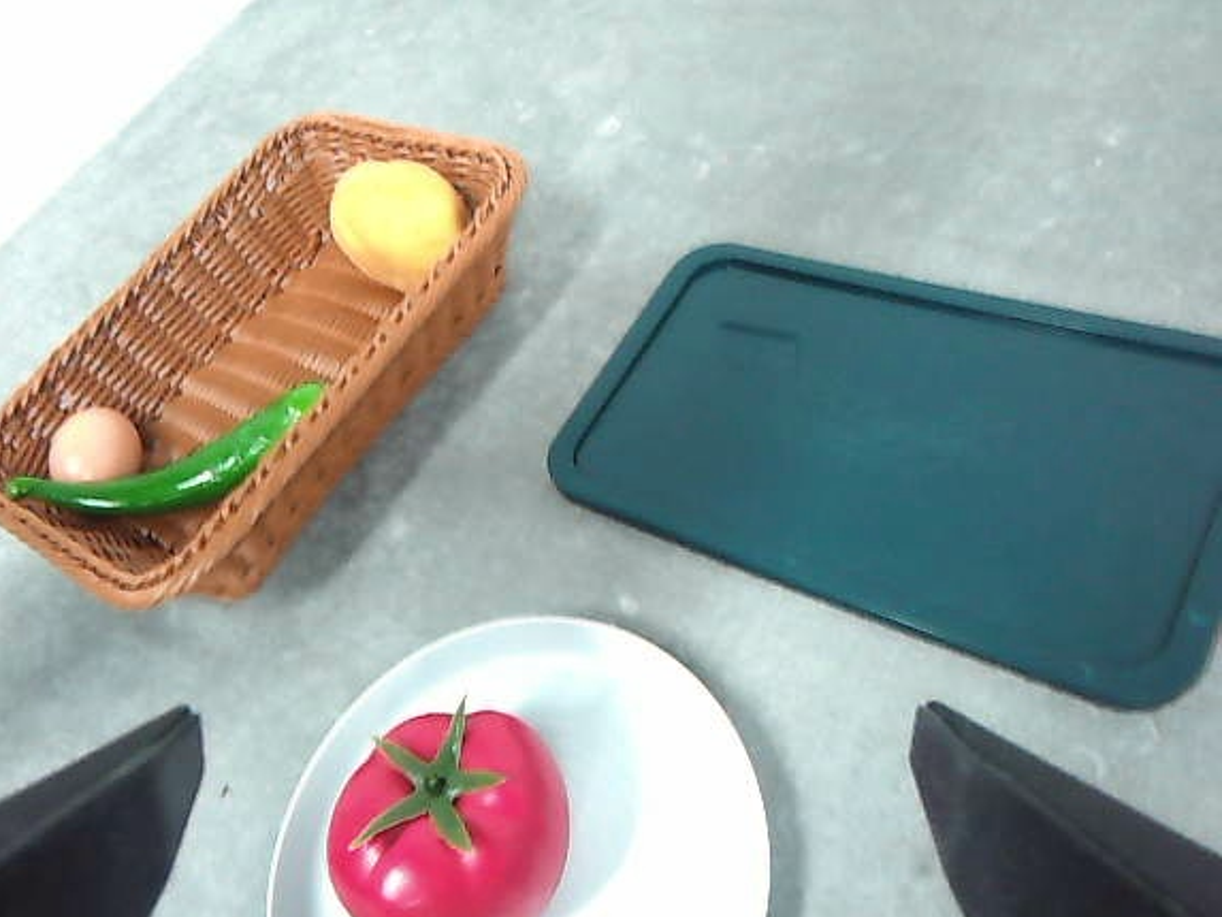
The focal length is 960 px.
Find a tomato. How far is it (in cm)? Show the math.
Pixel: (446, 843)
Endpoints: (331, 829), (568, 829)
Size in the image = 568 − 331 = 237 px
Actual size ≈ 7.9 cm
Depth = focal length × actual size ÷ size in the image = 960 × 7.9 ÷ 237 = 32.0 cm
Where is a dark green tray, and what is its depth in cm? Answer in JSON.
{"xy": [977, 470], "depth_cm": 37.7}
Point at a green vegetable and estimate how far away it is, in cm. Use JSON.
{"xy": [201, 476], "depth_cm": 46.6}
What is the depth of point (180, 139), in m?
0.730
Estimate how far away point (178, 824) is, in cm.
11.7
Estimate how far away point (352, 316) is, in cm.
53.8
